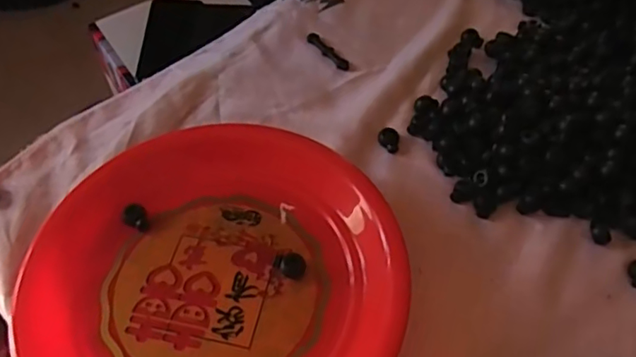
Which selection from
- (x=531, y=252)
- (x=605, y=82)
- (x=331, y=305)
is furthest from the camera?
(x=605, y=82)

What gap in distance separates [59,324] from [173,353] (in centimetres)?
8.0

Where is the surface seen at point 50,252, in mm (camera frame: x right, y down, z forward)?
(-191, 53, 396)

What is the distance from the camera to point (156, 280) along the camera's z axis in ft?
1.312

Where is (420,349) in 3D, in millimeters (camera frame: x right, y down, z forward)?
(73, 123, 405)

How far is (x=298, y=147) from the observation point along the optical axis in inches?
17.57

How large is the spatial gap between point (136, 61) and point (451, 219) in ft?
1.546

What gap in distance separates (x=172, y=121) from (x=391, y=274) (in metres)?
0.238

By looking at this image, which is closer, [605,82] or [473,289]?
[473,289]

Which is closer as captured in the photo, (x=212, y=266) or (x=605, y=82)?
(x=212, y=266)

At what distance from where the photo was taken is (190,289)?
1.302ft

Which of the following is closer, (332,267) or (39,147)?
(332,267)

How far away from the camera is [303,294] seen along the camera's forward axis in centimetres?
39.5

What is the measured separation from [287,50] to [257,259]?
229 mm

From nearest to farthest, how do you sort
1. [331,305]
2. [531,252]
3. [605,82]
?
[331,305] → [531,252] → [605,82]

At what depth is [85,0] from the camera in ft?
4.084

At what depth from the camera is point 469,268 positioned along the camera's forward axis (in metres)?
0.434

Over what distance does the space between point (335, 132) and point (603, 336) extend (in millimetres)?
261

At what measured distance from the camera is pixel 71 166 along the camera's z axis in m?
0.460

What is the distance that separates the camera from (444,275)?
0.432m

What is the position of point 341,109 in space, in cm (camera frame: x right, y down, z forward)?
(2.2, -6.3, 51.2)

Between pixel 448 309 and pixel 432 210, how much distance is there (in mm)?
82

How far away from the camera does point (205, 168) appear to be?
442 millimetres
